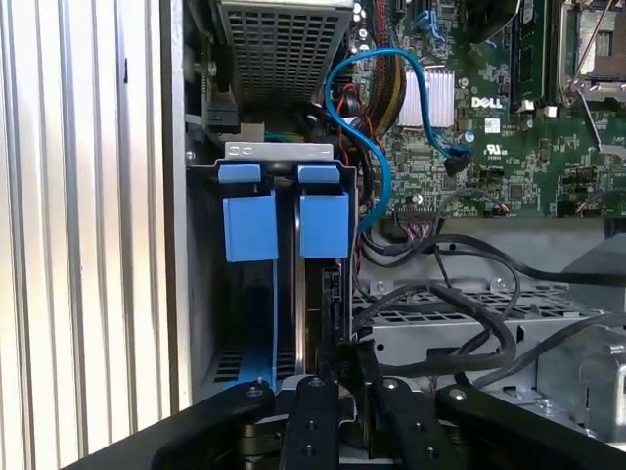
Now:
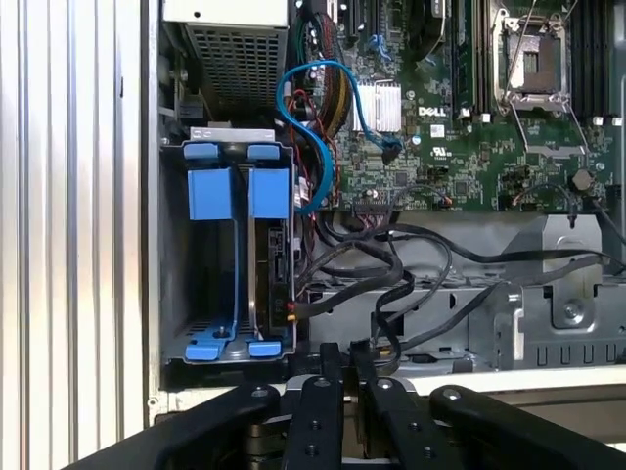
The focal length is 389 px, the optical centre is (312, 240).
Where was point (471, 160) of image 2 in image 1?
[529, 159]
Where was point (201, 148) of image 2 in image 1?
[241, 170]
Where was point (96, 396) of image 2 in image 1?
[107, 424]
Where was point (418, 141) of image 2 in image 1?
[471, 138]
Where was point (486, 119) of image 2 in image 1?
[552, 113]
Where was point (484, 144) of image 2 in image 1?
[544, 141]
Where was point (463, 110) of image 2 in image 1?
[525, 102]
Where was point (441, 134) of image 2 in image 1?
[496, 129]
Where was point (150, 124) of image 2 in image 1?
[174, 139]
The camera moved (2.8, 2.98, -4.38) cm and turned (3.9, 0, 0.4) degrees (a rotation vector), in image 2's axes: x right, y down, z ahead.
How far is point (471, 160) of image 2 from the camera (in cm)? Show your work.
In image 1: (529, 159)
Lens distortion: small
Without the rotation = (529, 159) rotated by (-3.9, 0, -0.4) degrees = (526, 185)
Disparity in x = 526 - 471 = 55 px
Pixels from centre = 526 - 312 = 214 px
Depth = (focal length * move right - pixels from centre * move ahead) / disparity = (389 * 2.8 - 214 * (-4.38)) / 55 = (1089.2 - (-937.32)) / 55 = 2026.52 / 55 = 36.8 cm
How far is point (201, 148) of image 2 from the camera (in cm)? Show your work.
In image 1: (241, 170)
Lens distortion: small
Without the rotation = (241, 170) rotated by (-3.9, 0, -0.4) degrees = (241, 198)
Disparity in y = 198 - 148 = 50 px
Pixels from centre = 198 - 240 = -42 px
Depth = (focal length * move down - pixels from centre * move ahead) / disparity = (389 * 2.98 - (-42) * (-4.38)) / 50 = (1159.22 - 183.96) / 50 = 975.26 / 50 = 19.5 cm
